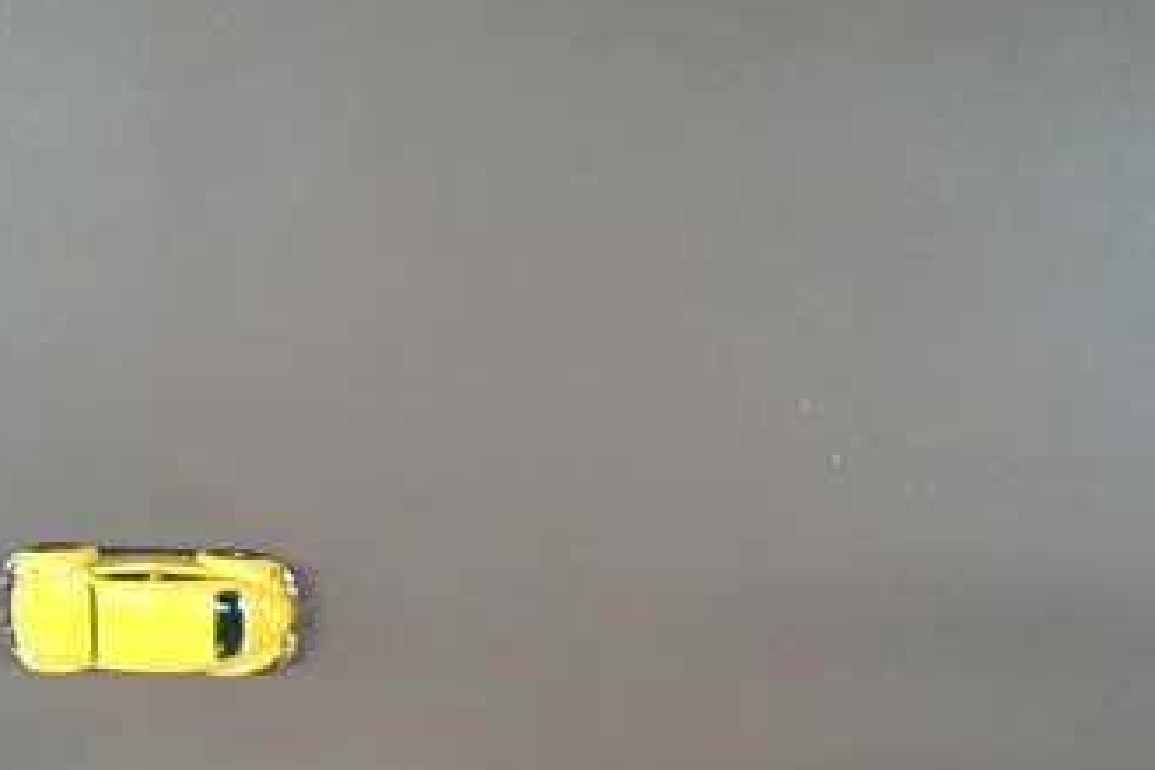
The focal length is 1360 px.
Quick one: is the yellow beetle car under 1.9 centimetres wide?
no
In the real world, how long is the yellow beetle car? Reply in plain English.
The object referred to as the yellow beetle car is roughly 11.0 centimetres long.
